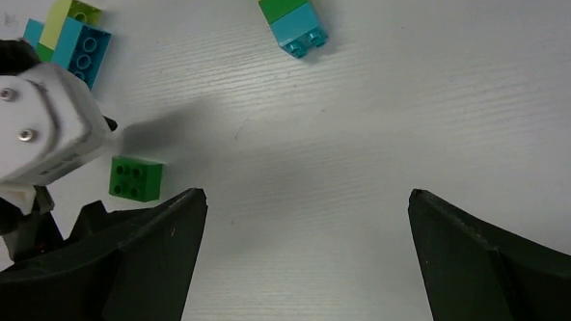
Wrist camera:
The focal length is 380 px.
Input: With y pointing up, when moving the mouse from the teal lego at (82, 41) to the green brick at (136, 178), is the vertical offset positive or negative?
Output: negative
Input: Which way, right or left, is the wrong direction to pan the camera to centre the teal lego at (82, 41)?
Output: right
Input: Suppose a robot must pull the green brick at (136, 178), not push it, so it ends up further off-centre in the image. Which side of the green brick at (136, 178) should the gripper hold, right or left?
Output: left
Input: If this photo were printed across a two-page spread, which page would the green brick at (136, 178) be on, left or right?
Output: left
